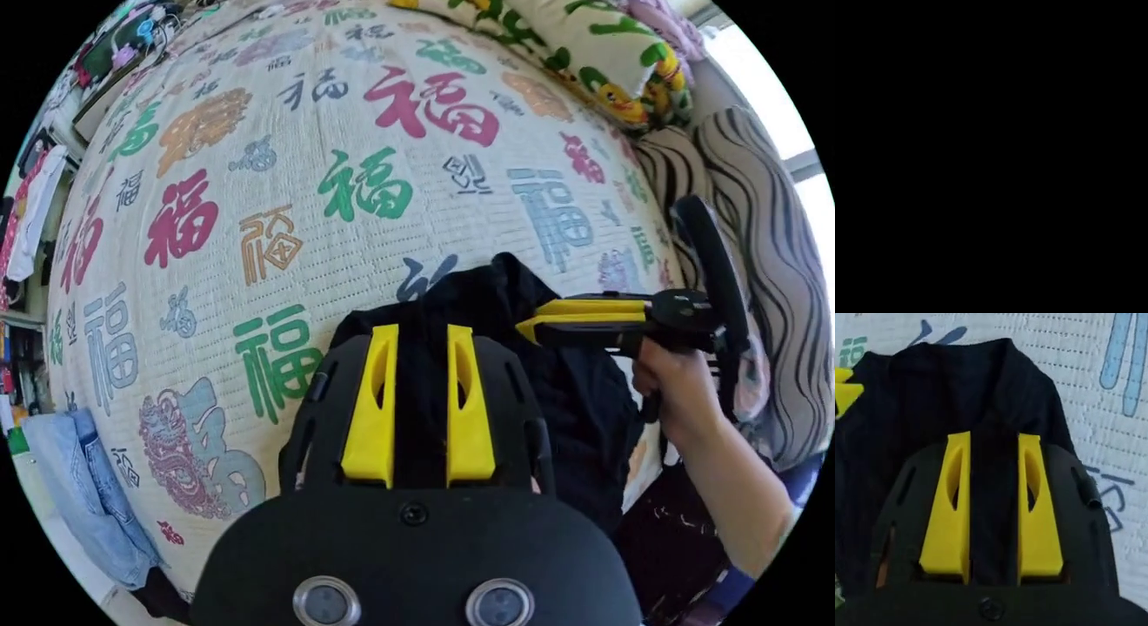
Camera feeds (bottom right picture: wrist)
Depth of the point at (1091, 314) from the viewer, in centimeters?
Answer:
13.9 cm
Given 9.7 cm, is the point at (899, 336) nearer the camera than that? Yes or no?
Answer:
no
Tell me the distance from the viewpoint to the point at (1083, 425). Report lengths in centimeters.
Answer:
16.5 cm
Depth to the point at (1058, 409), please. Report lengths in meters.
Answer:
0.164 m
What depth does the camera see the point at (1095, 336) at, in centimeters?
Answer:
14.3 cm
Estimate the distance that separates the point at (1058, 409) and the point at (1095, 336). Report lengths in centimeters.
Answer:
7.0 cm
